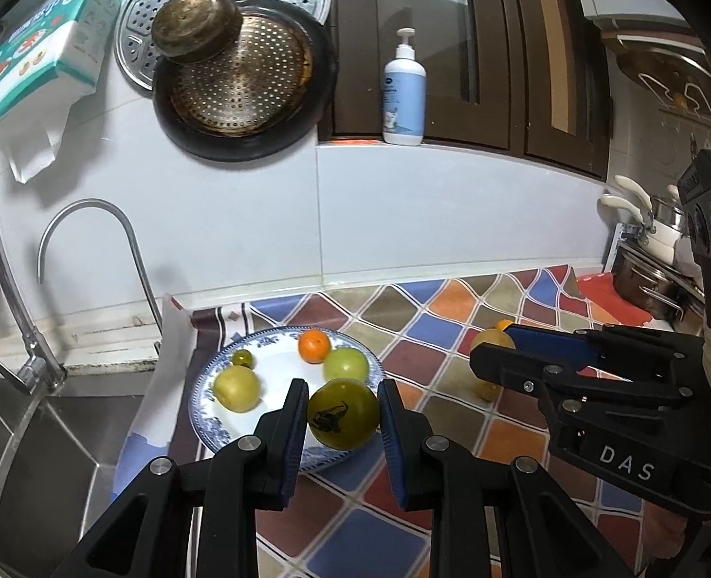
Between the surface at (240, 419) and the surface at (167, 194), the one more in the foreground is the surface at (240, 419).
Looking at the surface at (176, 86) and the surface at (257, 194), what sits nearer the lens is the surface at (176, 86).
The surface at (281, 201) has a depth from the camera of 0.375 metres.
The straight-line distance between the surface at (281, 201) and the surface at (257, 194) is 0.034 metres.
